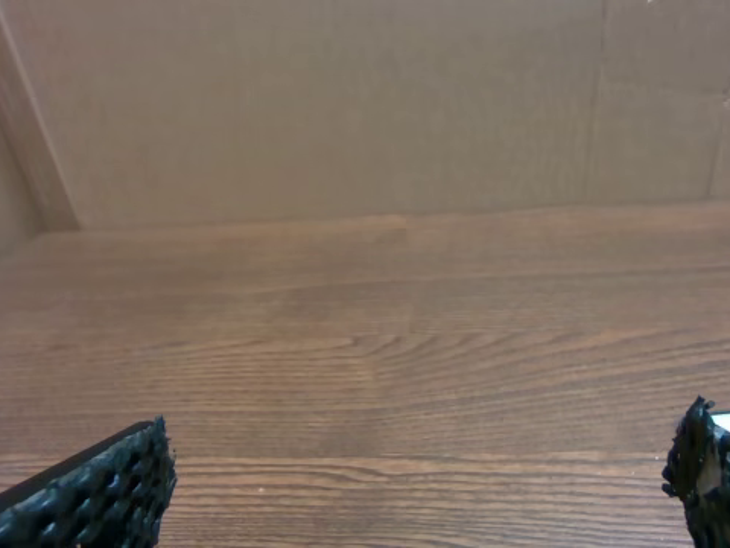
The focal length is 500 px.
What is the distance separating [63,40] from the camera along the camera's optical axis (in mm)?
589

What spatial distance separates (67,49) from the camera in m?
0.592

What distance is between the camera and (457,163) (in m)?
0.586

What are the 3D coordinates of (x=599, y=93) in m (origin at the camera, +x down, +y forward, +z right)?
(-0.201, 0.527, 0.262)

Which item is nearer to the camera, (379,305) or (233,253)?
(379,305)

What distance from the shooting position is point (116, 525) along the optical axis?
85mm

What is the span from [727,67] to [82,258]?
2.522ft

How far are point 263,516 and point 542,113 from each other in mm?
488

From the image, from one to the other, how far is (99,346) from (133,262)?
0.549 ft

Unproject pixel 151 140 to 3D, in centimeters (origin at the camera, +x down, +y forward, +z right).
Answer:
(-16.3, 62.8, -26.0)

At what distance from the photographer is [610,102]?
1.738ft

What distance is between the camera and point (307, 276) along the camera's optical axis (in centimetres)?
51.6

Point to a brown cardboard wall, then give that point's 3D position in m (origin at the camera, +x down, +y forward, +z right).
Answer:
[377, 107], at (-0.191, 0.569, 0.016)

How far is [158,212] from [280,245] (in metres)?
0.197

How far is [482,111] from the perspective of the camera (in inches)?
21.83

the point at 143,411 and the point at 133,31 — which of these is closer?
the point at 143,411

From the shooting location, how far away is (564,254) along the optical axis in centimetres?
48.6
